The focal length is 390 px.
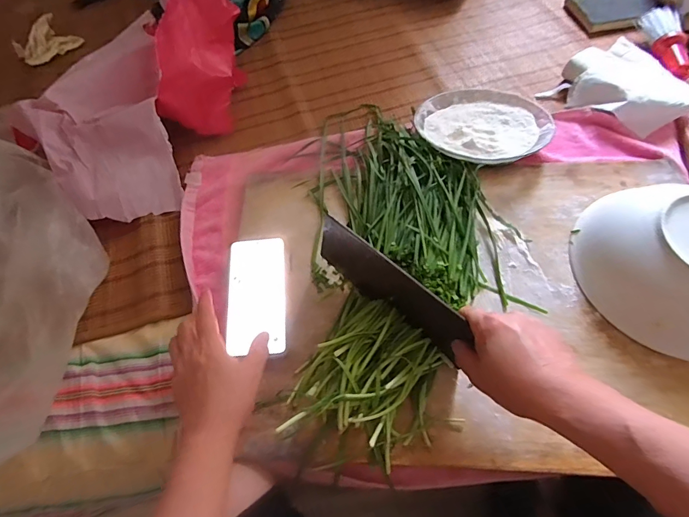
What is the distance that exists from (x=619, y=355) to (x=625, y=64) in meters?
0.44

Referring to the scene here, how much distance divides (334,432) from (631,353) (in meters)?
0.32

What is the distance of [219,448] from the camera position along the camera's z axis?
0.32m

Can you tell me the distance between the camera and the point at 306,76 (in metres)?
0.69

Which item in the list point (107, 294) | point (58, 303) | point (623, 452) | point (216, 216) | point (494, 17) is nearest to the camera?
point (623, 452)

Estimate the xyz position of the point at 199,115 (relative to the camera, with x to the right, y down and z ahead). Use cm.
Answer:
(-22.9, -22.4, 58.5)

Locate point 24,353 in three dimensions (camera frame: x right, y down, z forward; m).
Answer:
(-0.381, 0.114, 0.424)

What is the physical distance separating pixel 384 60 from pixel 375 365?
0.54 m

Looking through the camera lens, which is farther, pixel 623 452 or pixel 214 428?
pixel 214 428

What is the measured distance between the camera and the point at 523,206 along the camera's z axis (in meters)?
0.52

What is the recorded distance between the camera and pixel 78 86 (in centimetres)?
54.2

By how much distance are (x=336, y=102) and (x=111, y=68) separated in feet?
1.19

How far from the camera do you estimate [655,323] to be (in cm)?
44.0

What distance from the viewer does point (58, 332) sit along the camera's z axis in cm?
41.3

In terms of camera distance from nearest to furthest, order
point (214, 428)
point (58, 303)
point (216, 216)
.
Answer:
point (214, 428) < point (58, 303) < point (216, 216)

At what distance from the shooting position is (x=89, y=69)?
0.57m

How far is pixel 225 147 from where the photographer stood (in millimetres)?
618

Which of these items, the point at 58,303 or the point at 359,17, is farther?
the point at 359,17

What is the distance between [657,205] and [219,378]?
1.594 ft

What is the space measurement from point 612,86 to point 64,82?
31.46 inches

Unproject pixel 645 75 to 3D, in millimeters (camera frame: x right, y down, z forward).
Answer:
(422, -260, 603)

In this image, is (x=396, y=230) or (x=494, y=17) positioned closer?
(x=396, y=230)

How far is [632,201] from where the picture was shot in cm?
48.4
